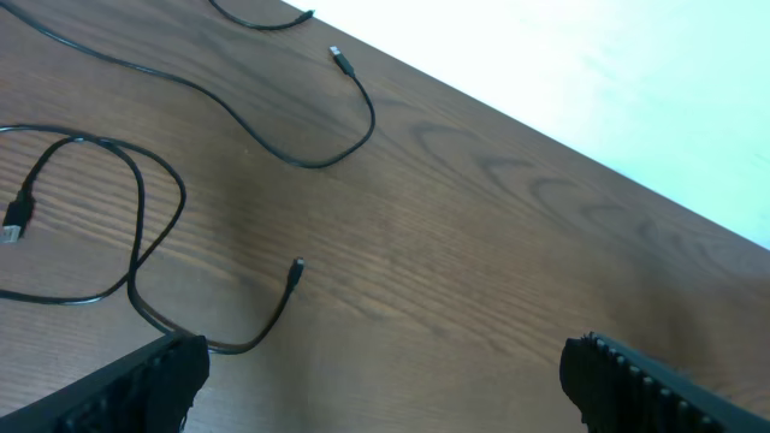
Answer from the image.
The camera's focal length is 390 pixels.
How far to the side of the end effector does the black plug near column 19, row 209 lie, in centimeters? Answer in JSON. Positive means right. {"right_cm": -31.0}
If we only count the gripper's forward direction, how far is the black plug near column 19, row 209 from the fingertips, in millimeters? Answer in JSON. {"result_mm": 224}
